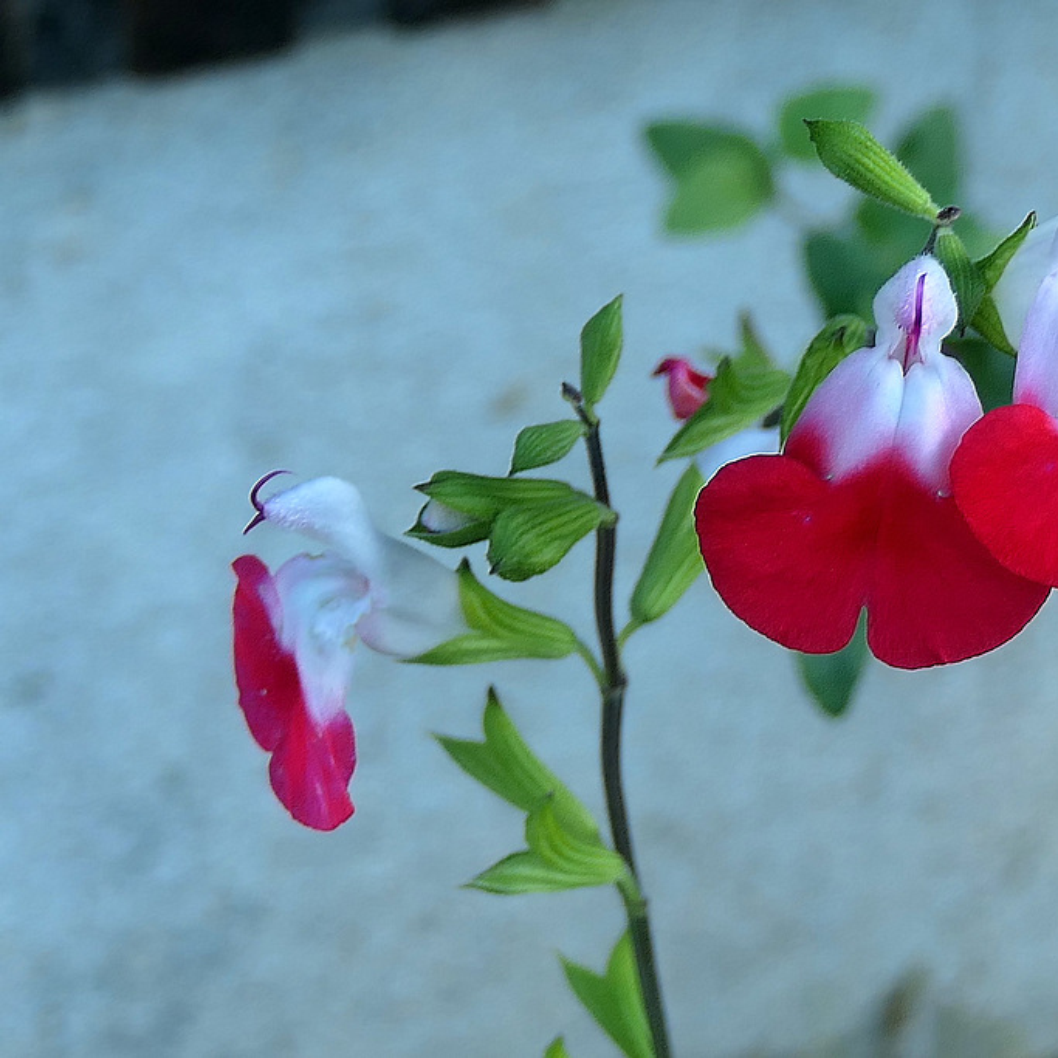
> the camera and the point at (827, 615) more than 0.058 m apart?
yes
